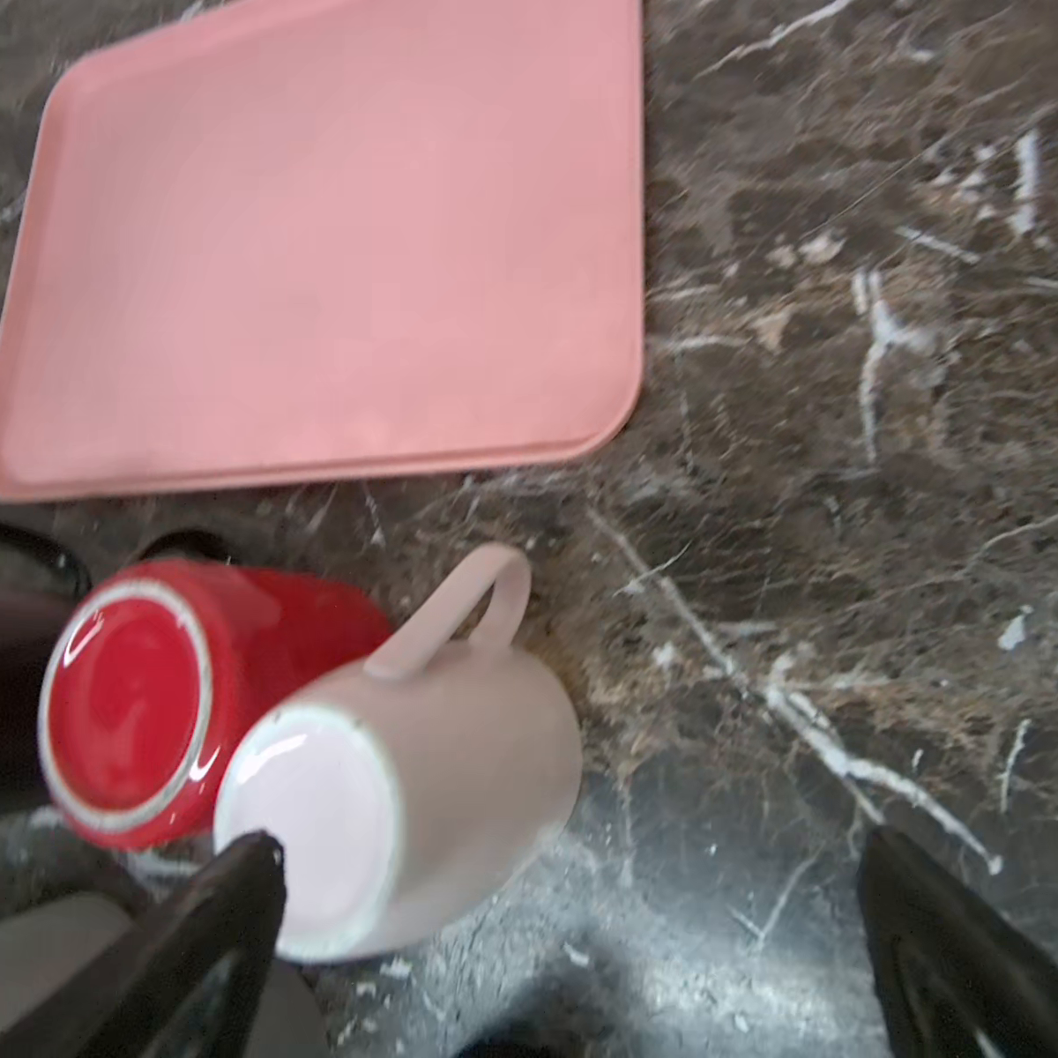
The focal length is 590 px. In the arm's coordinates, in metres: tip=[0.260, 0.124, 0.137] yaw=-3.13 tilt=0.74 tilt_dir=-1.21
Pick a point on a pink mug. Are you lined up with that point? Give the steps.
Pink mug: at (458, 731)
Spot straight below the gripper: (673, 756)
Error right in the picture ≈ -0.047 m
Error up in the picture ≈ 0.013 m
Picture right, in the arm's axes = (cos(yaw), sin(yaw)) = (cos(-3.13), sin(-3.13)) = (-1.000, -0.012)
Picture up, in the arm's axes = (-sin(yaw), cos(yaw)) = (0.012, -1.000)
Move = error right × picture right + error up × picture up = -0.047 × (-1.000, -0.012) + 0.013 × (0.012, -1.000) = (0.047, -0.012) m
Goal = tip + move = (0.260, 0.124) + (0.047, -0.012) = (0.307, 0.112) m
Length of the move = √(0.047² + (-0.012)²) = 0.049 m
Lined up (within 0.02 m)? 0.049 ≥ 0.02, so no
